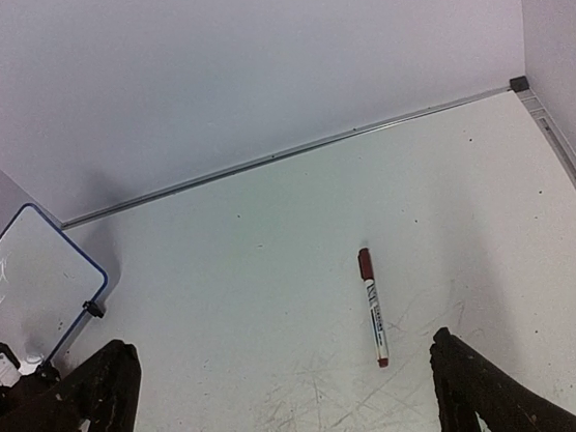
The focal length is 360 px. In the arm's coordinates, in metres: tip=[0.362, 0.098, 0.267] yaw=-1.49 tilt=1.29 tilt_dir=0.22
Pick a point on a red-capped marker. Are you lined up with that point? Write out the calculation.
Red-capped marker: at (373, 308)
Going straight down, the gripper lands at: (409, 426)
Offset right in the picture ≈ -0.017 m
Offset up in the picture ≈ 0.133 m
Picture right, in the arm's axes = (cos(yaw), sin(yaw)) = (cos(-1.49), sin(-1.49)) = (0.081, -0.997)
Picture up, in the arm's axes = (-sin(yaw), cos(yaw)) = (0.997, 0.081)
Move = offset right × picture right + offset up × picture up = -0.017 × (0.081, -0.997) + 0.133 × (0.997, 0.081) = (0.131, 0.028) m
Goal = tip + move = (0.362, 0.098) + (0.131, 0.028) = (0.493, 0.126) m
Length of the move = √(0.131² + 0.028²) = 0.134 m
Lined up (within 0.02 m)? 0.134 ≥ 0.02, so no
